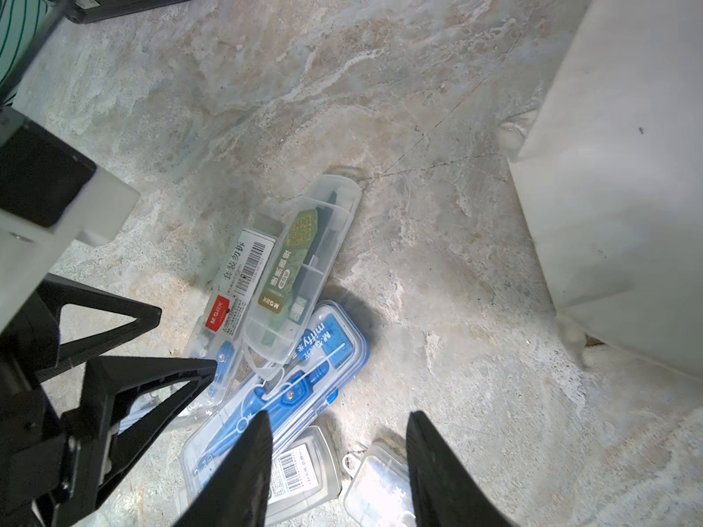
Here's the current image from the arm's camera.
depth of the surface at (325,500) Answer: 19.8 centimeters.
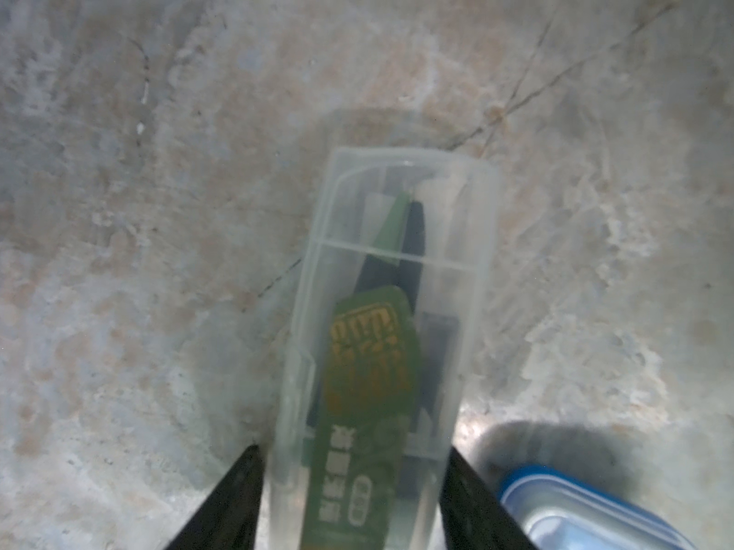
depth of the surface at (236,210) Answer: 8.4 centimeters.
